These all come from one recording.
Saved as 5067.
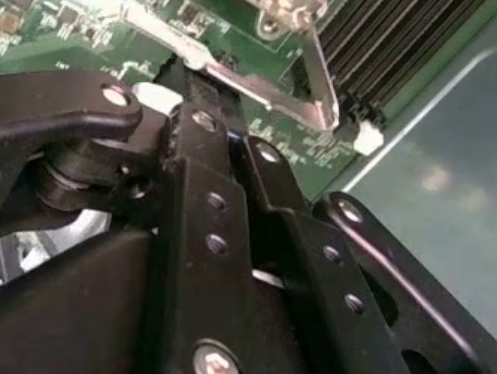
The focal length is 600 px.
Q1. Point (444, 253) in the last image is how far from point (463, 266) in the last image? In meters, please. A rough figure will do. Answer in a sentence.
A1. The vector from point (463, 266) in the last image to point (444, 253) in the last image has a length of 0.01 m.

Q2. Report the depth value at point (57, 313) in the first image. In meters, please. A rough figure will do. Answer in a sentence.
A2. The image puts point (57, 313) in the first image at a depth of 0.07 m.

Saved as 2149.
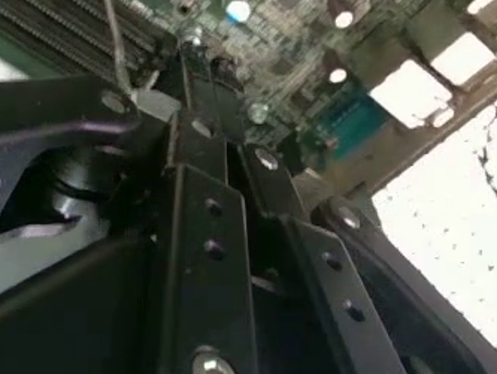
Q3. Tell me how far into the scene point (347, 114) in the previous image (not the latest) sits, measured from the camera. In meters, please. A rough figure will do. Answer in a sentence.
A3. Point (347, 114) in the previous image (not the latest) sits 0.21 m from the camera.

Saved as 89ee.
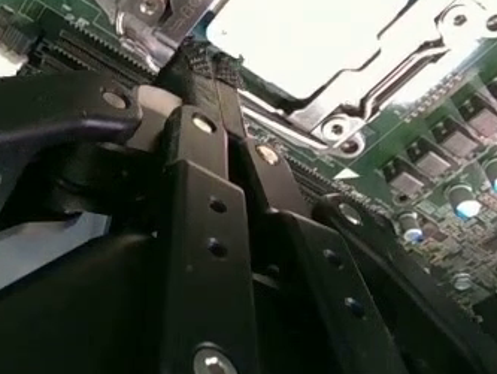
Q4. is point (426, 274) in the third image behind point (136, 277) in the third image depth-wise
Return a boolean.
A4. true

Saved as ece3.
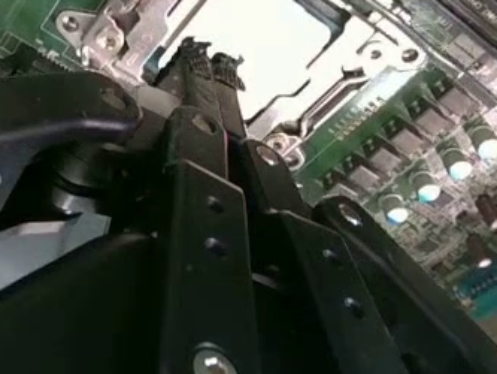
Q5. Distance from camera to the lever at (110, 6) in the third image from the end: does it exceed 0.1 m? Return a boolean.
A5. true

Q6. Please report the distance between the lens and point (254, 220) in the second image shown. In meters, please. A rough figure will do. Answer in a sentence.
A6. The range from the camera to point (254, 220) in the second image shown is 0.11 m.

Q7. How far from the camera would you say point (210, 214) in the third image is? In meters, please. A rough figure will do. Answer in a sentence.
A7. Point (210, 214) in the third image sits 0.09 m from the camera.

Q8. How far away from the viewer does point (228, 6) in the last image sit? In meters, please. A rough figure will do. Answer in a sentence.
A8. Looking through the camera, point (228, 6) in the last image is about 0.17 m away.

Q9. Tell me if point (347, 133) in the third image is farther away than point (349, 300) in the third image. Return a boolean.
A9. true

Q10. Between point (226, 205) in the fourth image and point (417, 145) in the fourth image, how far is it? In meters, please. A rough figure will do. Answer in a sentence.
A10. The 3D distance between point (417, 145) in the fourth image and point (226, 205) in the fourth image comes to 0.13 m.

